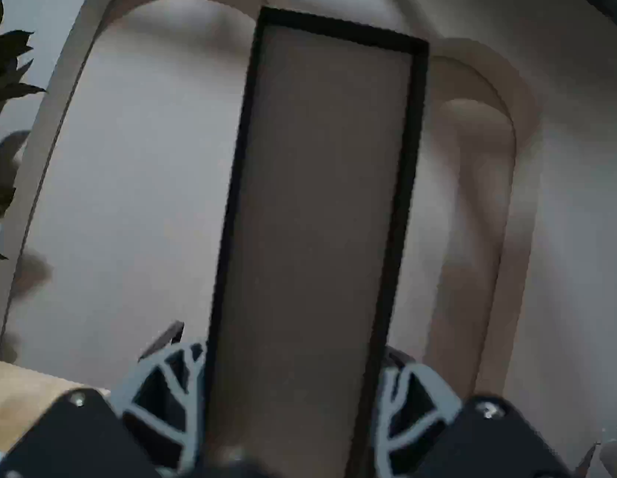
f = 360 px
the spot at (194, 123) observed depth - 4.7 feet
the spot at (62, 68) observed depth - 3.8 feet
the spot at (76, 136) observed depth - 4.3 feet
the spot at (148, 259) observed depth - 4.4 feet
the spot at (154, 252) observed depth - 4.5 feet
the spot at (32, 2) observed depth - 3.5 feet
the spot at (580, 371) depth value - 5.5 feet
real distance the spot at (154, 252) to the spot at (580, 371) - 6.9 feet
